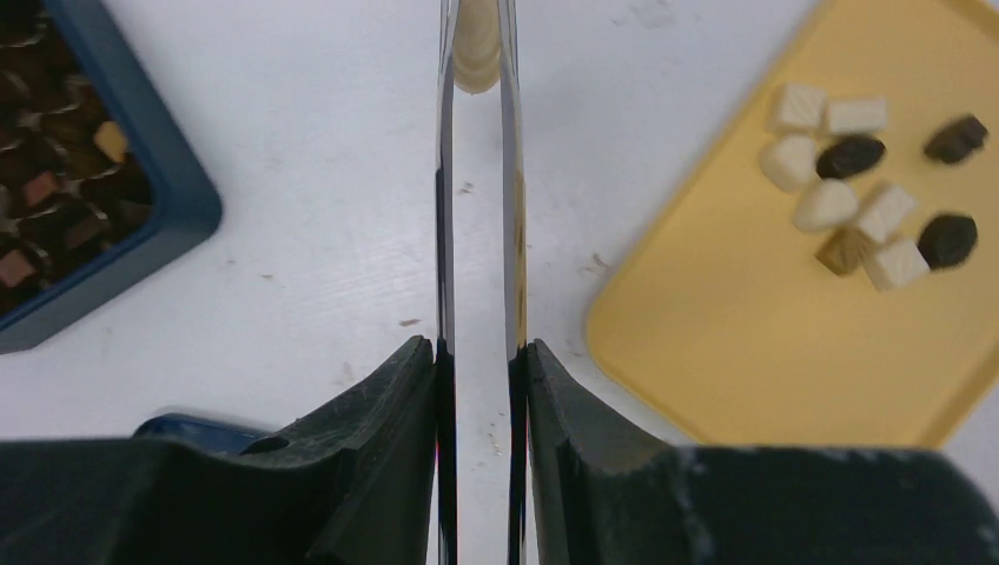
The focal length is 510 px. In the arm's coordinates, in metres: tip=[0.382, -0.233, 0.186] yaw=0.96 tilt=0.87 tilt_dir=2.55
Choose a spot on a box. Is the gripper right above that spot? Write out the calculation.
Box: at (177, 194)
Spot straight below the gripper: (498, 311)
Gap right in the picture ≈ -0.178 m
Gap up in the picture ≈ 0.067 m
Picture right, in the arm's axes = (cos(yaw), sin(yaw)) = (cos(0.96), sin(0.96)) = (0.574, 0.819)
Picture up, in the arm's axes = (-sin(yaw), cos(yaw)) = (-0.819, 0.574)
Move = gap right * picture right + gap up * picture up = -0.178 * (0.574, 0.819) + 0.067 * (-0.819, 0.574) = (-0.157, -0.107) m
Goal = tip + move = (0.382, -0.233) + (-0.157, -0.107) = (0.225, -0.340) m
Length of the move = sqrt((-0.157)^2 + (-0.107)^2) = 0.190 m
Lined up (within 0.02 m)? 0.190 >= 0.02, so no
